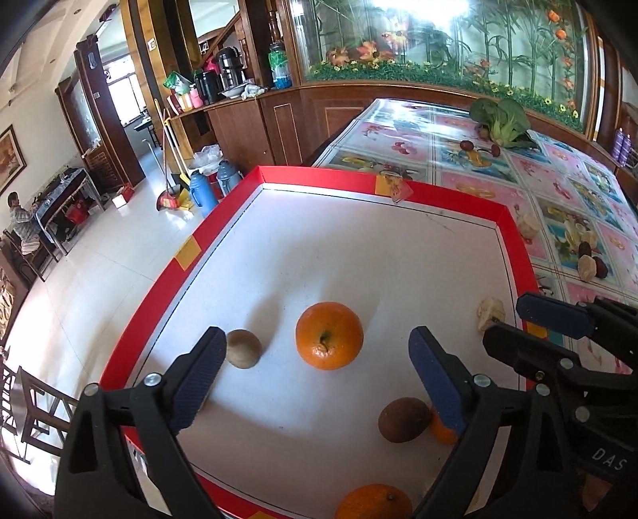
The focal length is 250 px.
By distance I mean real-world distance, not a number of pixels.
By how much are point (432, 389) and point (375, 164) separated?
0.274 metres

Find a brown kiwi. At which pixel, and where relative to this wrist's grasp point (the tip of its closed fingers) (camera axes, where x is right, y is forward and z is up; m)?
(244,348), offset (-0.038, -0.008, -0.011)

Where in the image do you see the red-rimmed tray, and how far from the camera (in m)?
(223, 218), 0.206 m

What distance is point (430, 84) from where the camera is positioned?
0.897 m

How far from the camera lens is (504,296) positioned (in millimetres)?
145

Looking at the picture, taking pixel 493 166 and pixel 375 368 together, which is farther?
pixel 493 166

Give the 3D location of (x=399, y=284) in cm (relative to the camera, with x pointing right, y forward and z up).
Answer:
(5.8, 16.3, -1.4)

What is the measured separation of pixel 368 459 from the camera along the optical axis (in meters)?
0.092

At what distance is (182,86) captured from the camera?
115.0 cm

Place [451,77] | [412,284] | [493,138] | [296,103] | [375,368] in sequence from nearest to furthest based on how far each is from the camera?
[375,368] → [412,284] → [493,138] → [451,77] → [296,103]

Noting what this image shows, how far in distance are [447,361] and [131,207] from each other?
2.943 meters

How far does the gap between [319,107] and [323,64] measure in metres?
0.276

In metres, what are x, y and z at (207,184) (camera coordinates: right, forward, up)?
(-0.699, 1.404, 0.505)

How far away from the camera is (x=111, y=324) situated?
1.057 meters

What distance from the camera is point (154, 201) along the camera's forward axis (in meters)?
2.008

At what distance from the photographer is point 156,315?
146 mm

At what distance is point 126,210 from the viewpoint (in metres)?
2.060

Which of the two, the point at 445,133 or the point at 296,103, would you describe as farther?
the point at 296,103

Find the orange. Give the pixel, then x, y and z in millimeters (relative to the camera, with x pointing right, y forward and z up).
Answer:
(329, 335), at (6, 111, -34)

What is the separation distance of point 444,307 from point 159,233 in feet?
6.363
